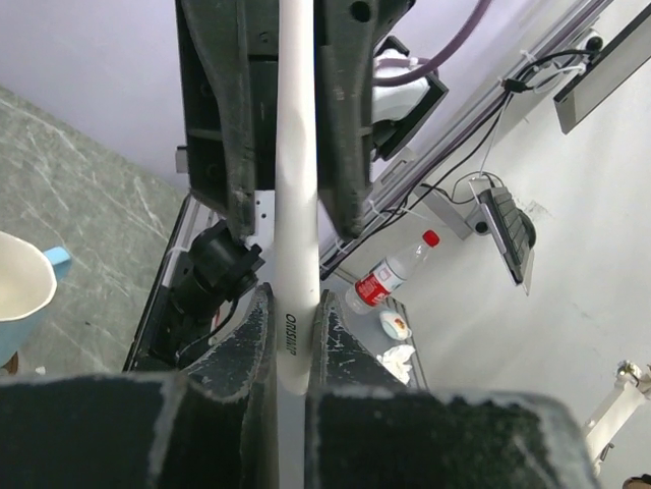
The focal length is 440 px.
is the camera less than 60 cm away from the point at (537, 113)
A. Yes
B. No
B

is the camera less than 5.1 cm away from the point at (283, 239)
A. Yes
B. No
B

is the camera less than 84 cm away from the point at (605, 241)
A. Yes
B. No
B

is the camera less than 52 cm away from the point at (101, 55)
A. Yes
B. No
B

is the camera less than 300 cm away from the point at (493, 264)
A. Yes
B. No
A

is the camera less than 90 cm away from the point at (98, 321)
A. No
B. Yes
B

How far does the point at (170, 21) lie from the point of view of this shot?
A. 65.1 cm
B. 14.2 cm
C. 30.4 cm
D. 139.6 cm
A

